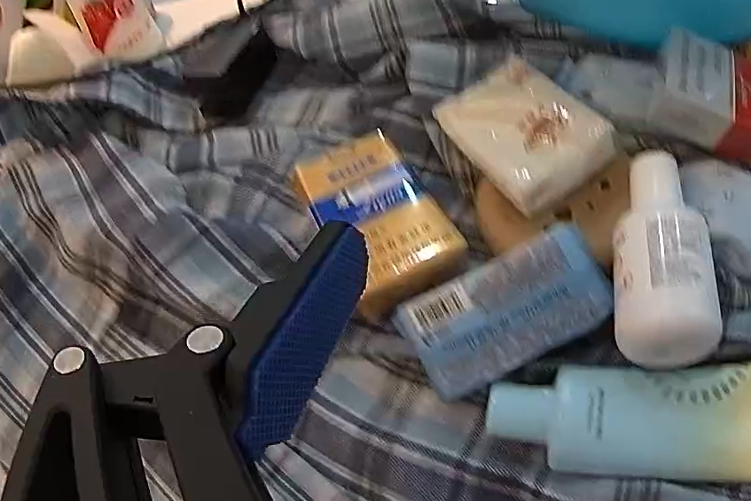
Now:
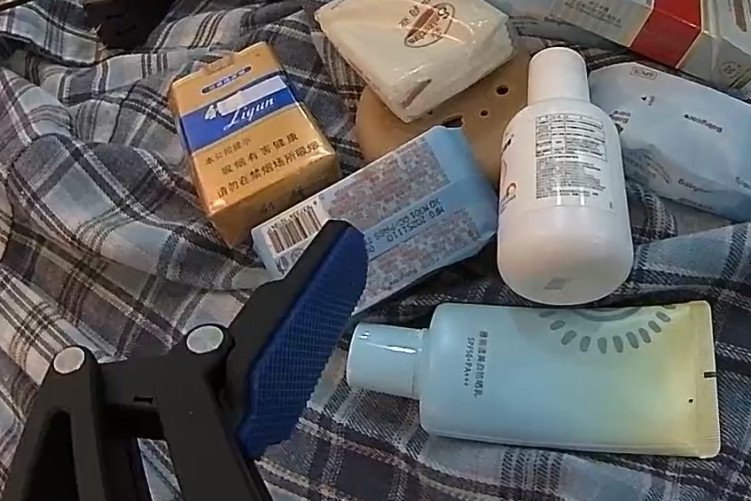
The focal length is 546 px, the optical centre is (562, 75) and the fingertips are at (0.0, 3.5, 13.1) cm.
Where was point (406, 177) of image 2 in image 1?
[537, 266]
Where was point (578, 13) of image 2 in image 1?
[671, 121]
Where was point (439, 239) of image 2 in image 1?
[566, 317]
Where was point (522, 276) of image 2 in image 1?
[635, 347]
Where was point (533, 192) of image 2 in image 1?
[647, 283]
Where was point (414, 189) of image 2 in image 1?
[543, 276]
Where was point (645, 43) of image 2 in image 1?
[725, 147]
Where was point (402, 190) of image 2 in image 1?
[533, 277]
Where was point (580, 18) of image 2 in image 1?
[672, 125]
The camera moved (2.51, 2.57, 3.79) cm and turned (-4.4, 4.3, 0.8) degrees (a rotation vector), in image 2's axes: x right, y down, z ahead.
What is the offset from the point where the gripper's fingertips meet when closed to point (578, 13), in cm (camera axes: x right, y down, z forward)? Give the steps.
Match in image 1: (671, 121)
Lens distortion: small
With the camera's turn undone = (671, 121) rotated by (4.4, -4.3, -0.8) degrees = (629, 77)
Shift in y = 77 − 13 = 64 px
Pixels from centre = 77 − 75 = 2 px
Depth = (focal length × move down − pixels from centre × move ahead) ÷ shift = (546 × 2.57 − 2 × 3.79) ÷ 64 = (1403.22 − 7.58) ÷ 64 = 1395.64 ÷ 64 = 21.8 cm
Right of the camera = (x − centre x) × depth ÷ focal length = (578 − 562) × 21.8 ÷ 546 = 0.6 cm
Down from the camera = (y − centre y) × depth ÷ focal length = (13 − 75) × 21.8 ÷ 546 = -2.5 cm
From the fingertips = (right, down, depth) − fingertips = (0.6, -2.5, 21.8) − (0.0, 3.5, 13.1) = (0.6, -6.0, 8.7) cm
Is that point where the fingertips would close? no
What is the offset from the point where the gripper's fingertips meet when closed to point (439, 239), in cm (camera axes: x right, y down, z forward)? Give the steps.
Match in image 1: (566, 317)
Lens distortion: too large to triangulate
Estimated depth ≈ 15.6 cm
Right of the camera ≈ -3.7 cm
Down from the camera ≈ 4.9 cm
From the fingertips = (right, down, depth) − fingertips = (-3.7, 4.9, 15.6) − (0.0, 3.5, 13.1) = (-3.7, 1.4, 2.5) cm
Is that point where the fingertips would close? no
